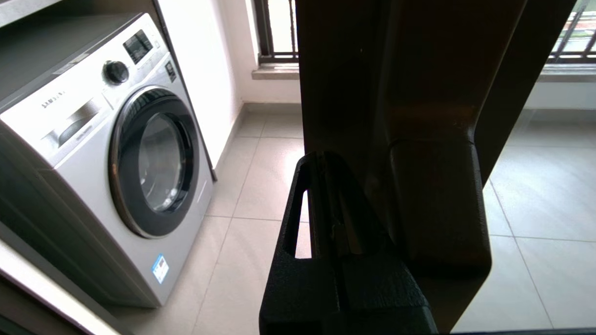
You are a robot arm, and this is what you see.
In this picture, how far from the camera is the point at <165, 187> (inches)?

Maybe 42.7 in.

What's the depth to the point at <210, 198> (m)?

Roughly 1.486 m from the viewpoint.

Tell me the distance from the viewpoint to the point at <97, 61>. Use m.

Around 0.809 m.

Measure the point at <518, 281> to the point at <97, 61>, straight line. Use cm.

~150.3 cm

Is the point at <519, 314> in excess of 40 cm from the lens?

Yes

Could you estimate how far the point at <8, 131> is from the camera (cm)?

The point at <8, 131> sits about 61.6 cm away.

